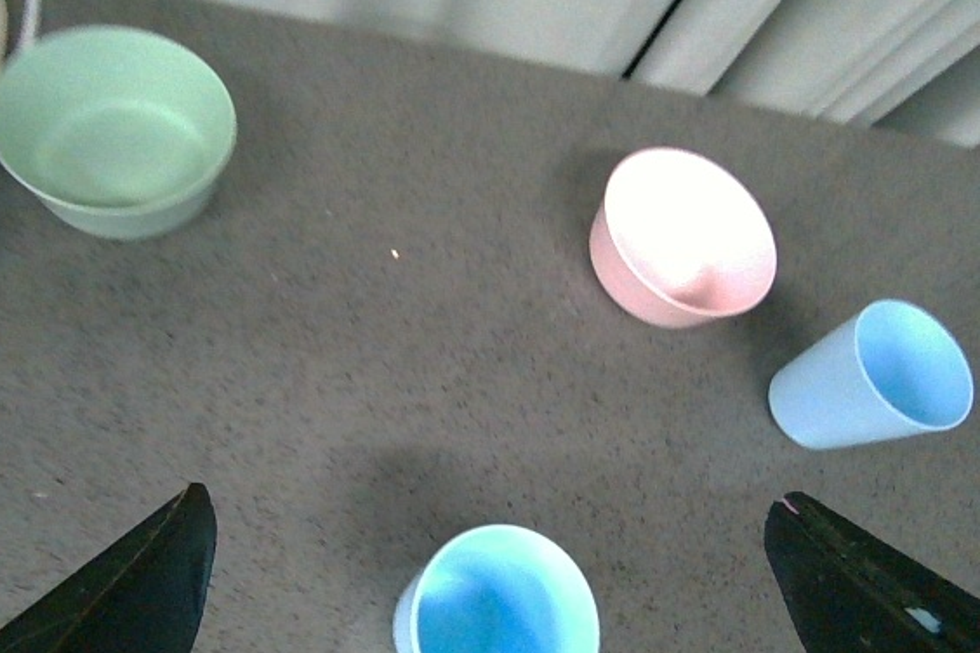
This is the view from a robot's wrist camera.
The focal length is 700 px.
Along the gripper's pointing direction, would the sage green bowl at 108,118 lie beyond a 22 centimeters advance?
Yes
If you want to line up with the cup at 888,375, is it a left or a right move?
Right
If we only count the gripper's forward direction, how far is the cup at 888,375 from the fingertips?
27.4 centimeters
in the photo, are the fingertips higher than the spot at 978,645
Yes
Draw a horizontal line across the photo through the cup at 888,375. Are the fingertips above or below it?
Below
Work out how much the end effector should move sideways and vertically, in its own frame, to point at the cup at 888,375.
Right 26.9 centimeters; down 14.0 centimeters
